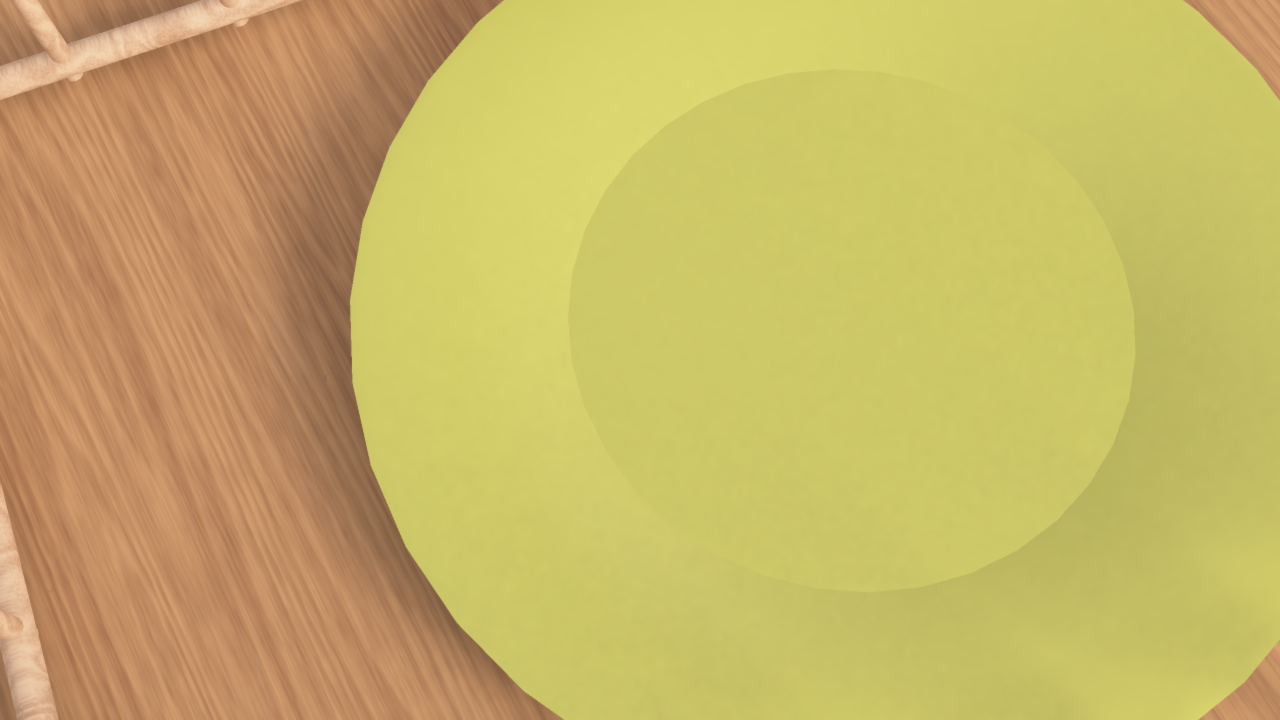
the plate at (836, 356) camera depth	35.5 centimetres
depth reading for the spot at pixel (1115, 73)	37.4 centimetres
the spot at pixel (502, 485) depth from viewpoint	33.6 centimetres
